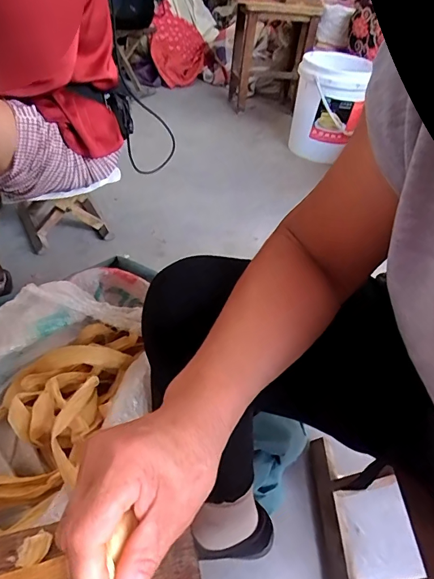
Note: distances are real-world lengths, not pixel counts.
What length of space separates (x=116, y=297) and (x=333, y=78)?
1.250 meters

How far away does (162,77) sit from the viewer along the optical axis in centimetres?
206.2

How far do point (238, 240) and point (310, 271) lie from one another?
0.855 m

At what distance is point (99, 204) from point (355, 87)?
37.62 inches

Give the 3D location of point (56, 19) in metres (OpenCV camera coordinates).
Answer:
(-0.274, -0.461, 0.726)

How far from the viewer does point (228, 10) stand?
8.072ft

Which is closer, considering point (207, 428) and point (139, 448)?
point (139, 448)

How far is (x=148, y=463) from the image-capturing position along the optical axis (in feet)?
0.756

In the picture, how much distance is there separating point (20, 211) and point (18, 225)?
1.59 inches

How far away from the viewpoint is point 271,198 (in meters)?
1.414

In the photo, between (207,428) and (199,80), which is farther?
(199,80)

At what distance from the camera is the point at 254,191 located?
1447 millimetres

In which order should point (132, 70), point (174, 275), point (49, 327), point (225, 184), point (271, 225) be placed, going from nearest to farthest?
point (174, 275)
point (49, 327)
point (271, 225)
point (225, 184)
point (132, 70)

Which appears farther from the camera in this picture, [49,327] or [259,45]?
[259,45]

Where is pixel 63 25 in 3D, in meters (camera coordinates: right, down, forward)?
(-0.268, -0.461, 0.743)

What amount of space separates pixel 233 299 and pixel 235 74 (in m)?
1.879

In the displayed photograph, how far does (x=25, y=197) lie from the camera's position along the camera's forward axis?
2.925 feet

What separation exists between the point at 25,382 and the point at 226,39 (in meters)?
2.171

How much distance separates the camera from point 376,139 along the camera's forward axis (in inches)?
11.46

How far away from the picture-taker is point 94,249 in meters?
1.124

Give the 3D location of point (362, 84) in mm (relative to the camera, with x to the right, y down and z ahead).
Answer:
(498, -702, 1457)

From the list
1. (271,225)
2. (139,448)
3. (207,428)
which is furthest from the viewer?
(271,225)

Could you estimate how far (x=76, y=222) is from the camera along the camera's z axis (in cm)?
116.1
